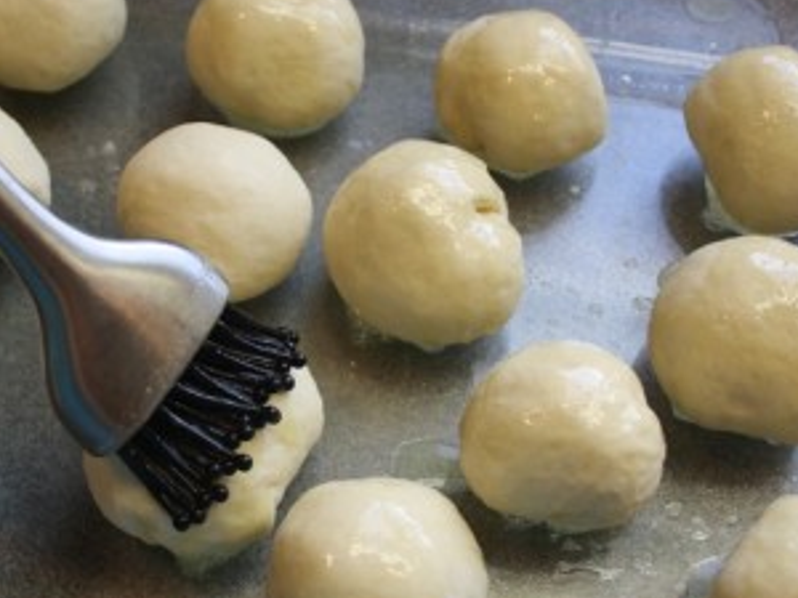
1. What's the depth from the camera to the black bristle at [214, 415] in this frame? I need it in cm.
38.3 cm
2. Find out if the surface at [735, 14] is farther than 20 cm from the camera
Yes
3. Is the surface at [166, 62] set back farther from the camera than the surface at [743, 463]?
Yes
